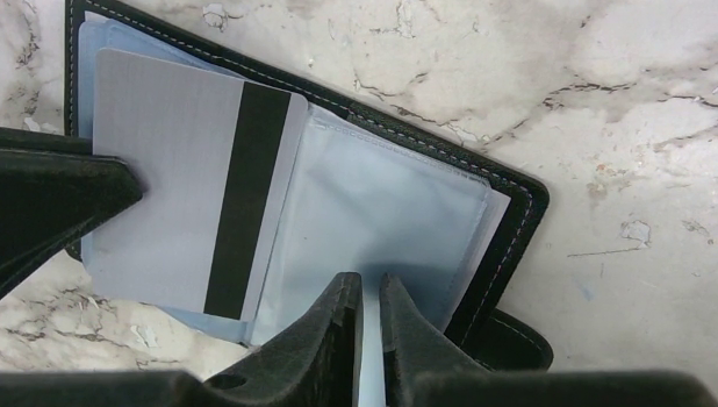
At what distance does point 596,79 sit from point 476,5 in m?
0.033

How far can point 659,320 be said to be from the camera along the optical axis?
0.124m

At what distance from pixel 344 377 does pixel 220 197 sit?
0.243 feet

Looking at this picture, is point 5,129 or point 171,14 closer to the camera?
point 5,129

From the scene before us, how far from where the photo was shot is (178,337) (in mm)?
209

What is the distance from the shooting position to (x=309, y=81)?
144mm

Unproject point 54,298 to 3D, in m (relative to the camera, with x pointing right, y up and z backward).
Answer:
(-0.140, -0.044, -0.236)

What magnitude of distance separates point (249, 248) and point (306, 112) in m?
0.049

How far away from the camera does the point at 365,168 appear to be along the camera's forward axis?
0.465ft

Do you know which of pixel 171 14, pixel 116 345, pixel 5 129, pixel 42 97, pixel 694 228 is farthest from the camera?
pixel 116 345

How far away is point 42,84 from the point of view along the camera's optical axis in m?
0.191

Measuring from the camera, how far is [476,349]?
5.70 inches

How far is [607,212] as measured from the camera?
0.121m

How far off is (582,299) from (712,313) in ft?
0.100

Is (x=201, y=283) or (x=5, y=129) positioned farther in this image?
(x=201, y=283)

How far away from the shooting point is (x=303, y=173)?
0.494 ft

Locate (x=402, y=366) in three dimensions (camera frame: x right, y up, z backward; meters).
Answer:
(0.007, -0.026, -0.079)

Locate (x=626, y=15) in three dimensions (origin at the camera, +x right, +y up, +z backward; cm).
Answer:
(5.8, 4.1, -10.7)

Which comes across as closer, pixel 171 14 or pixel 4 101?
pixel 171 14

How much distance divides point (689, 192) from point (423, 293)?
7.3 cm

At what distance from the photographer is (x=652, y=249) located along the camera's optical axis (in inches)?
4.69

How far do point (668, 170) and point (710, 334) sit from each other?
0.044 metres

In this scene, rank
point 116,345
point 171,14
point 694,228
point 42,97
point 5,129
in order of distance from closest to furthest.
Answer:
point 694,228 < point 5,129 < point 171,14 < point 42,97 < point 116,345
